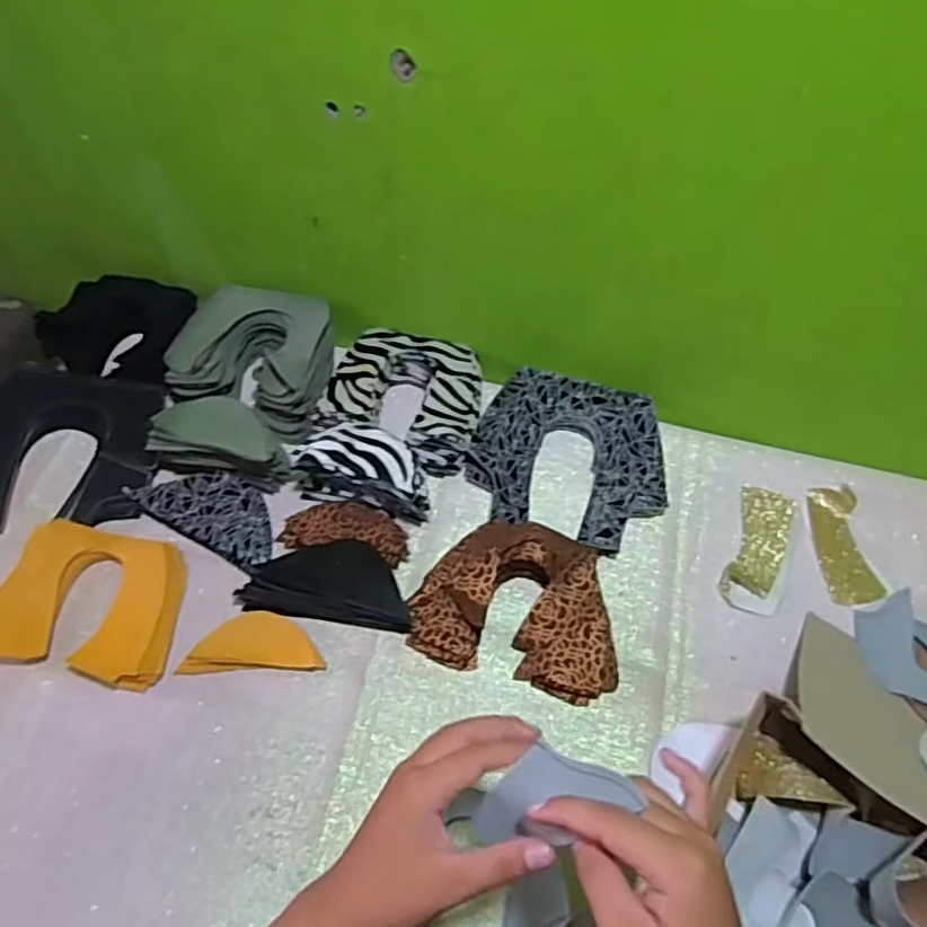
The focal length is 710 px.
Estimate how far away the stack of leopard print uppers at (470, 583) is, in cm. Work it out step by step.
Endpoints: (406, 637), (613, 639)
True size ≈ 18.7 cm
Apparent size = √((613 − 406)² + (639 − 637)²) = 207 px
Distance from the camera = focal length × true size ÷ apparent size = 710 × 18.7 ÷ 207 = 64.1 cm
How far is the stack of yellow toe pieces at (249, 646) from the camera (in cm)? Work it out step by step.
Endpoints: (174, 671), (325, 667)
True size ≈ 13.2 cm
Apparent size = √((325 − 174)² + (671 − 667)²) = 151 px
Distance from the camera = focal length × true size ÷ apparent size = 710 × 13.2 ÷ 151 = 62.1 cm
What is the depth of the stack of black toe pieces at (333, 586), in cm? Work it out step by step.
Endpoints: (236, 592), (410, 618)
True size ≈ 15.8 cm
Apparent size = √((410 − 236)² + (618 − 592)²) = 176 px
Distance from the camera = focal length × true size ÷ apparent size = 710 × 15.8 ÷ 176 = 63.7 cm
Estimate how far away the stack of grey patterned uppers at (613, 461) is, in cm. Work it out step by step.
Endpoints: (470, 441), (667, 502)
True size ≈ 21.1 cm
Apparent size = √((667 − 470)² + (502 − 441)²) = 206 px
Distance from the camera = focal length × true size ÷ apparent size = 710 × 21.1 ÷ 206 = 72.7 cm
